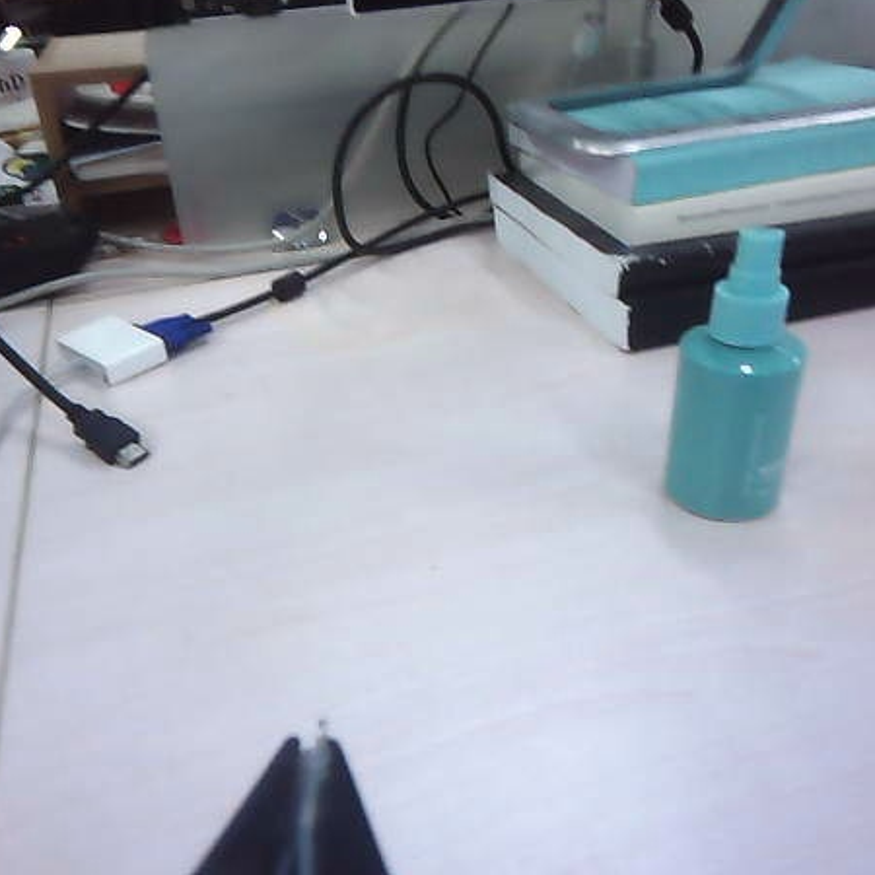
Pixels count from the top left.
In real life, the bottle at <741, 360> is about 0.117 m long.
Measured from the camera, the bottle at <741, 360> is 0.331 m away.
